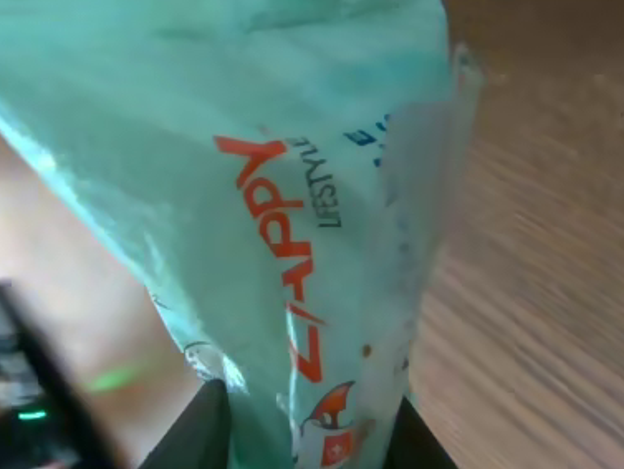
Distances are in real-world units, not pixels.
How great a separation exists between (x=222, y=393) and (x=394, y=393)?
0.029 metres

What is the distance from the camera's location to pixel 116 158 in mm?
83

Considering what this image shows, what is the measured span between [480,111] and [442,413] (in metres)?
0.106

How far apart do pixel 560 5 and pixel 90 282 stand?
1.237 ft

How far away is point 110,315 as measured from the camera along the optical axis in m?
0.401

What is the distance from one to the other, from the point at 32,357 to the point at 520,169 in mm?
540

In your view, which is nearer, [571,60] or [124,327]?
[571,60]

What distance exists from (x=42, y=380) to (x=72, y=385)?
3.4 centimetres

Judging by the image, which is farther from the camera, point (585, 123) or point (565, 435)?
point (565, 435)

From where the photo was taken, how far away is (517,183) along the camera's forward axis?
15.4cm

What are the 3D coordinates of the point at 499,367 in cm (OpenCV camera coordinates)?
(5.9, 4.2, 17.3)

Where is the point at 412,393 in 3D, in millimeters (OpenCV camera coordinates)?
(37, 59, 202)

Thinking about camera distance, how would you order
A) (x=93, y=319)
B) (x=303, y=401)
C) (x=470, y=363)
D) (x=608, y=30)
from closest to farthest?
(x=303, y=401) → (x=608, y=30) → (x=470, y=363) → (x=93, y=319)

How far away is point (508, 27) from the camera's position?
0.474ft

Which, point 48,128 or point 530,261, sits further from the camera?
point 530,261

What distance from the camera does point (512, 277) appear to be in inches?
6.39

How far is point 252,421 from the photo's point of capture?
0.255 feet

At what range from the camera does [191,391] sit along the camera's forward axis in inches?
13.08

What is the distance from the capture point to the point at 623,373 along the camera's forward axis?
146 millimetres

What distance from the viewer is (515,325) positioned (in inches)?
6.51

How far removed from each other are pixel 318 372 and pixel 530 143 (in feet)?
0.352

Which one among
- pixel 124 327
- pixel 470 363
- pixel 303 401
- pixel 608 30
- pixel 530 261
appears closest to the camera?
pixel 303 401

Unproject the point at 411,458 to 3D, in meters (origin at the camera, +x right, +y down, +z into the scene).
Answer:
(0.012, 0.028, 0.068)
